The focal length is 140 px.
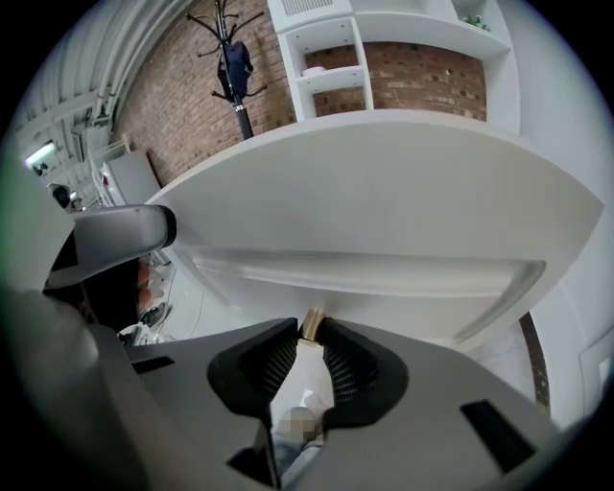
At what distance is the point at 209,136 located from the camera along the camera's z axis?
2.882ft

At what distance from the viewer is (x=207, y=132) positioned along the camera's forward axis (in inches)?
33.76

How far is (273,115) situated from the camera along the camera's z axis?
717 millimetres

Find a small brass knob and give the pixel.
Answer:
(313, 323)

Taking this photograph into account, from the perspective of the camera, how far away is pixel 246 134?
0.546 meters
